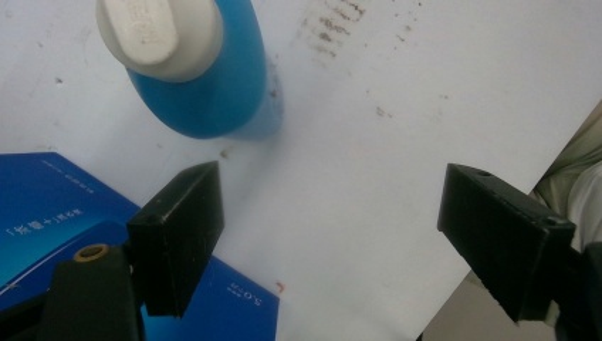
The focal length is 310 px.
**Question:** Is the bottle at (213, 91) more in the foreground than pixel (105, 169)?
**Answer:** yes

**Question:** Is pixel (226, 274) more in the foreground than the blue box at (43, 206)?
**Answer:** no

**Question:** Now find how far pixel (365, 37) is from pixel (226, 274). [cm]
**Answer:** approximately 24.1 centimeters

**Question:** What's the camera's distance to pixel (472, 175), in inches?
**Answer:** approximately 3.5 inches

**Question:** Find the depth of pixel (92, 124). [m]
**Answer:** approximately 0.271 meters

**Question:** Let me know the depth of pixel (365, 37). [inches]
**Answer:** approximately 10.5 inches

